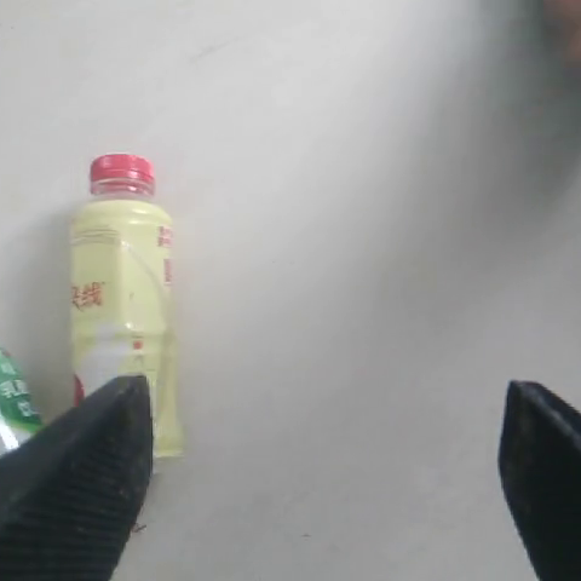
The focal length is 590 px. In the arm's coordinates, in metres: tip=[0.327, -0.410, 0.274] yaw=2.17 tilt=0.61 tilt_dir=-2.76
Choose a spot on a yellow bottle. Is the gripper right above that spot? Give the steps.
Yellow bottle: at (121, 233)
Where the gripper would land: (265, 412)
Error right in the image ≈ -0.092 m
Error up in the image ≈ 0.105 m
Image right, in the arm's axes = (cos(yaw), sin(yaw)) = (cos(2.17), sin(2.17)) = (-0.564, 0.826)
Image up, in the arm's axes = (-sin(yaw), cos(yaw)) = (-0.826, -0.564)
Move = error right × image right + error up × image up = -0.092 × (-0.564, 0.826) + 0.105 × (-0.826, -0.564) = (-0.035, -0.135) m
Goal = tip + move = (0.327, -0.410) + (-0.035, -0.135) = (0.292, -0.545) m
Distance to move = √((-0.035)² + (-0.135)²) = 0.139 m
Lined up (within 0.02 m)? 0.139 ≥ 0.02, so no
